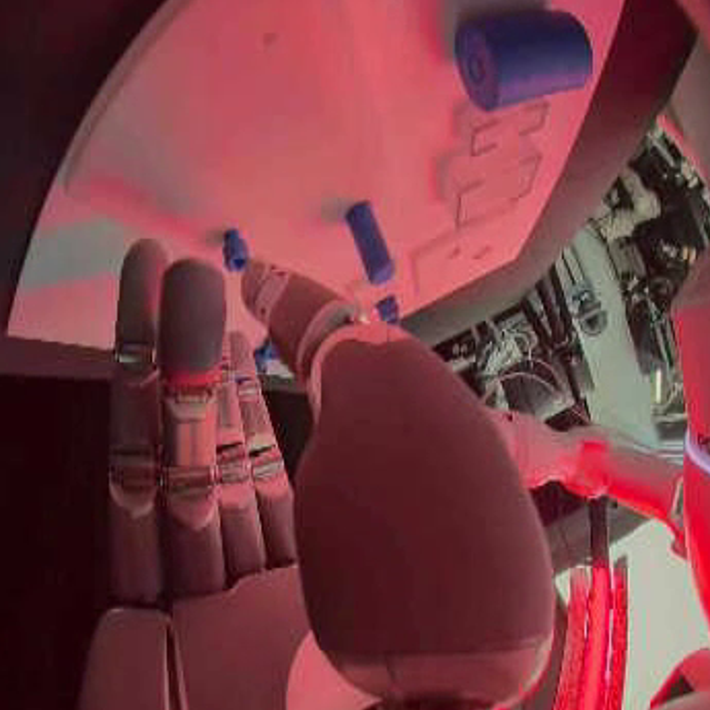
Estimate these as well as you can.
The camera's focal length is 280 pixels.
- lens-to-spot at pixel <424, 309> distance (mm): 431
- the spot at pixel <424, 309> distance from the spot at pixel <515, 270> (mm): 182
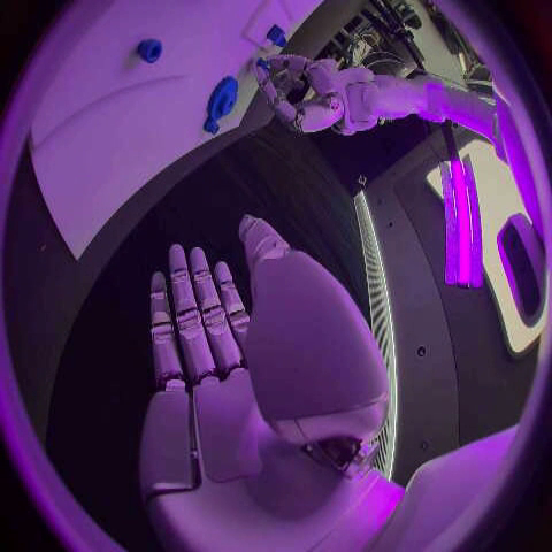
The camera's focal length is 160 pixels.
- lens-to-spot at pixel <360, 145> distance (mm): 2099
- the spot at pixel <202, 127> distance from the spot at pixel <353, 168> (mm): 3061
